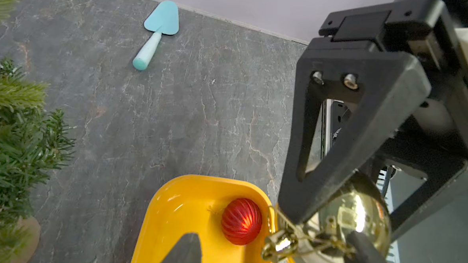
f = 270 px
The lateral shift required before the jaws line up with the shiny gold ornament seen at (310, 244) is 2 cm right.
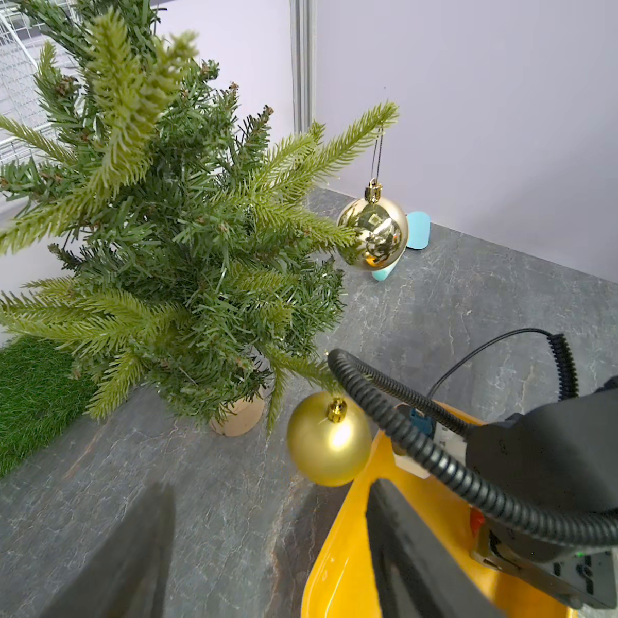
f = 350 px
The lateral shift required before the jaws line up with the shiny gold ornament seen at (373, 213) is 9 cm right.
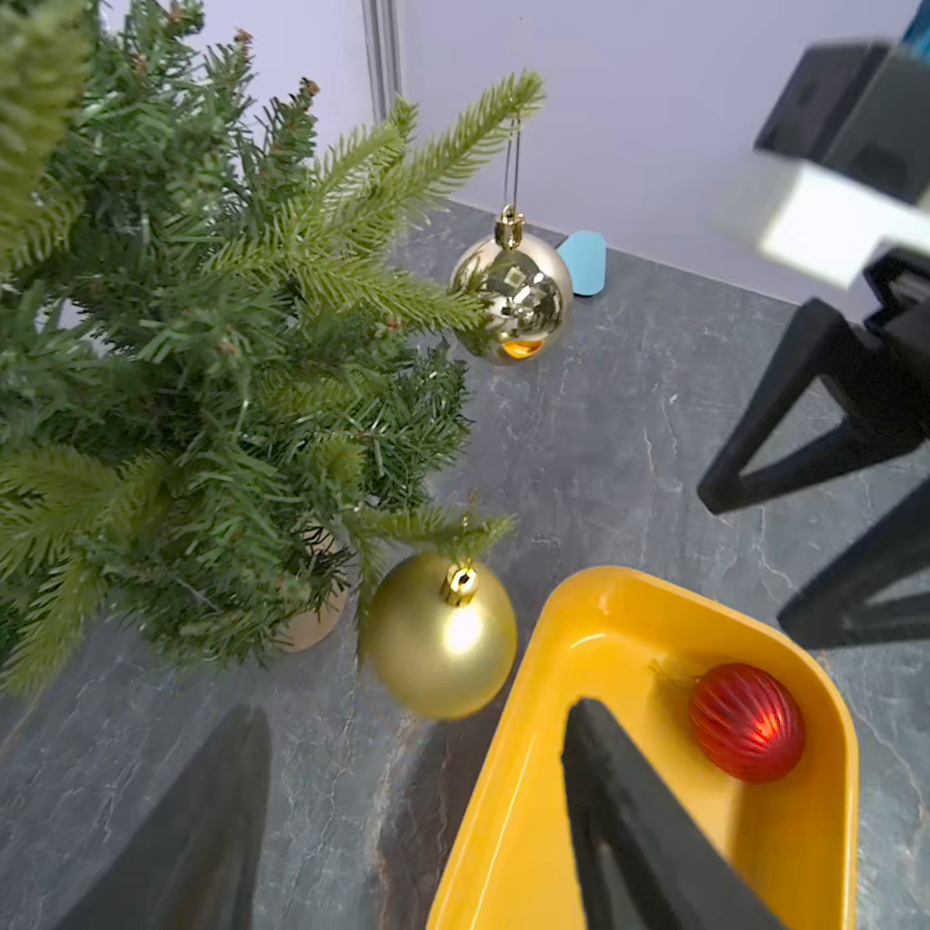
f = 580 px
The lateral shift required before the jaws line up with the red ornament seen at (746, 714) is 19 cm right.
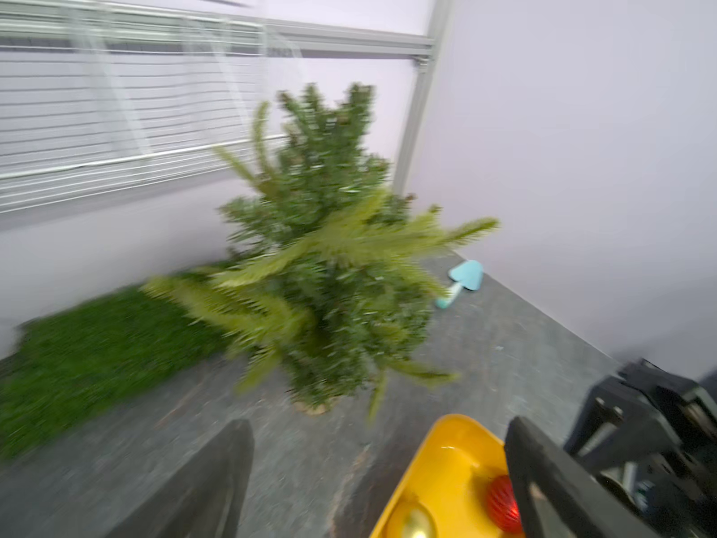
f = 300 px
The lateral shift required before the jaws line up with the red ornament seen at (502, 507) is 16 cm right.
